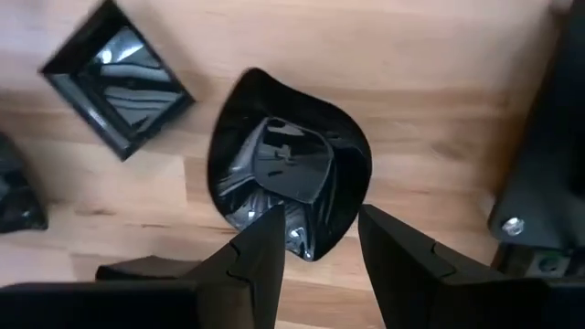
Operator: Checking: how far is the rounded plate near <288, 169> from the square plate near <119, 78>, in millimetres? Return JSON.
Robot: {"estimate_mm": 110}
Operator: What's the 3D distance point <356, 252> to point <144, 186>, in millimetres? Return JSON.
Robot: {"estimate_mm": 149}
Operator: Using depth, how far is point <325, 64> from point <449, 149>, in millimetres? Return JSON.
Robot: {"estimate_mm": 84}
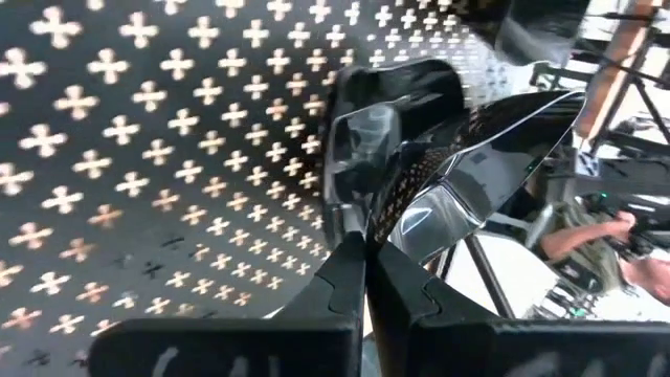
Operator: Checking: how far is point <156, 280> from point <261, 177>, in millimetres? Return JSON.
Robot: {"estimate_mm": 50}
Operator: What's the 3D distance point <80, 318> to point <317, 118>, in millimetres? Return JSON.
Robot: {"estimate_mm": 102}
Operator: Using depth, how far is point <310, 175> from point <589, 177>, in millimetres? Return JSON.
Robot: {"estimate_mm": 473}
